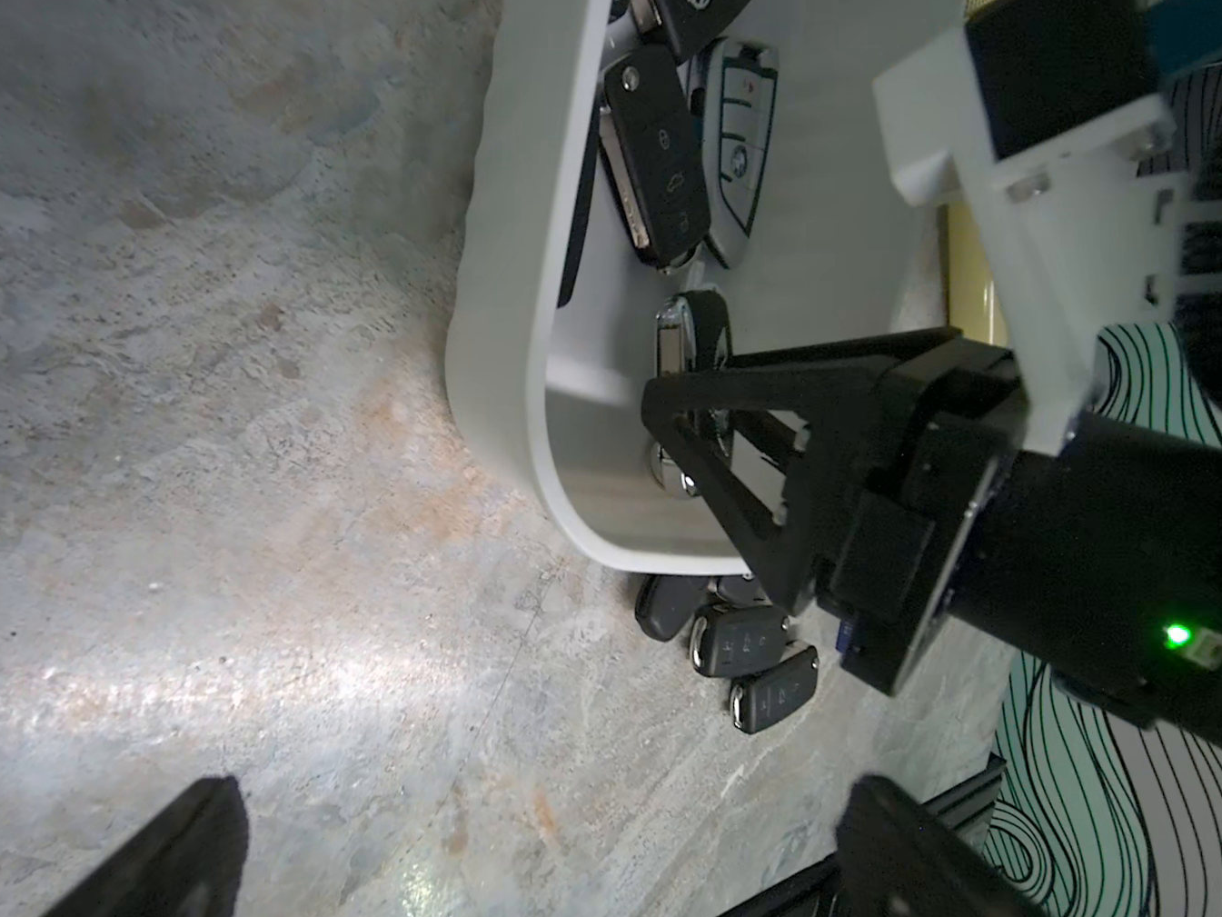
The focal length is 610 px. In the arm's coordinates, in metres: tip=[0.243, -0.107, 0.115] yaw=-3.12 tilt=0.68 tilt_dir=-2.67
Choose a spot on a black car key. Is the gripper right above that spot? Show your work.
Black car key: pixel (769, 695)
Spot straight below the gripper: (322, 578)
Gap right in the picture ≈ 0.219 m
Gap up in the picture ≈ -0.109 m
Picture right, in the arm's axes = (cos(yaw), sin(yaw)) = (cos(-3.12), sin(-3.12)) = (-1.000, -0.022)
Picture up, in the arm's axes = (-sin(yaw), cos(yaw)) = (0.022, -1.000)
Move = gap right × picture right + gap up × picture up = 0.219 × (-1.000, -0.022) + (-0.109) × (0.022, -1.000) = (-0.221, 0.104) m
New position = tip + move = (0.243, -0.107) + (-0.221, 0.104) = (0.022, -0.003) m
Distance to move = √((-0.221)² + 0.104²) = 0.244 m
Lined up (within 0.02 m)? 0.244 ≥ 0.02, so no
